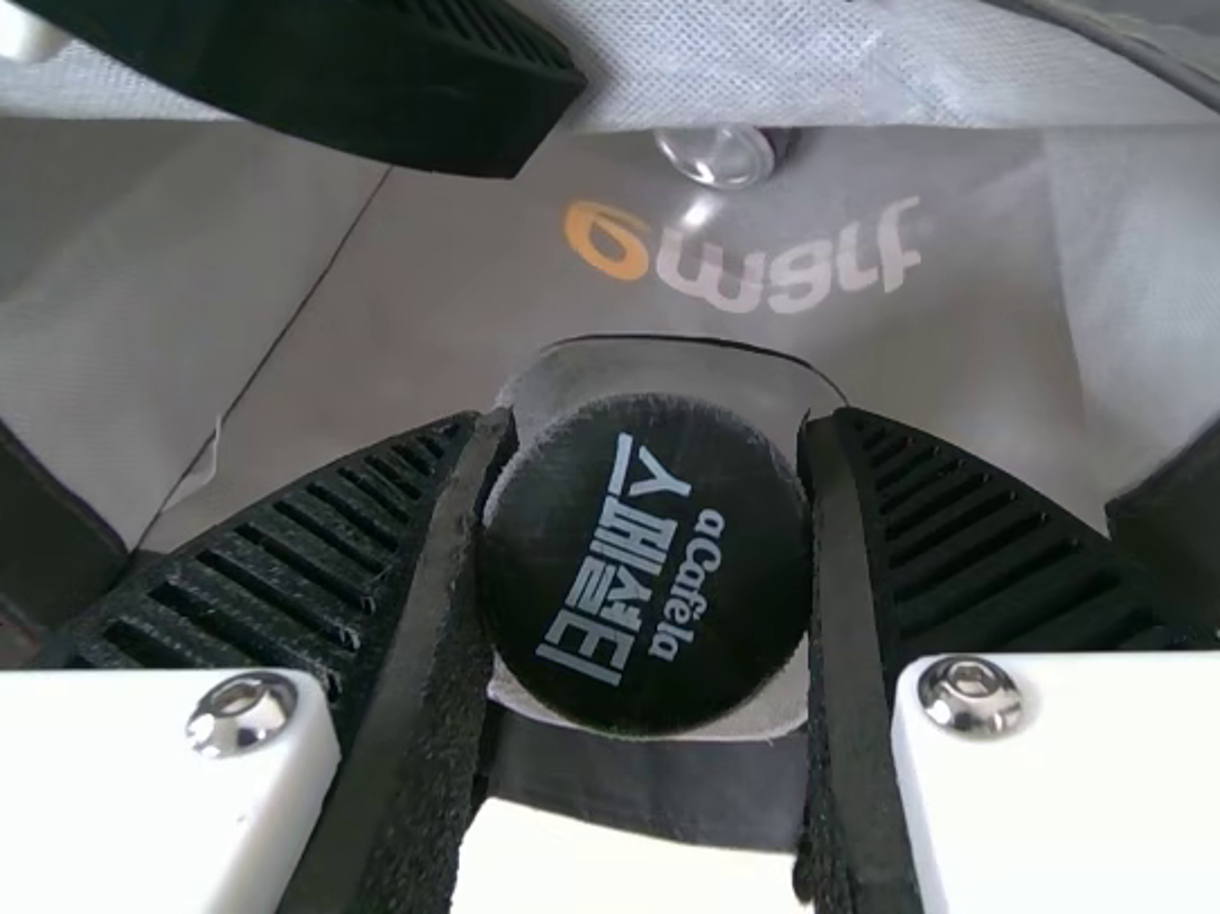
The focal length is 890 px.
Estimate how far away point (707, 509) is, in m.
0.095
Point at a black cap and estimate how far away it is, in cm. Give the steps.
Pixel: (642, 552)
Opposite edges: (644, 395), (644, 735)
Apparent size = 735 - 395 = 340 px
Actual size ≈ 3.6 cm
Distance from the camera = focal length * actual size / apparent size = 890 * 3.6 / 340 = 9.4 cm
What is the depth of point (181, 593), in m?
0.080
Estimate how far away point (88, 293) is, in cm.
18.1
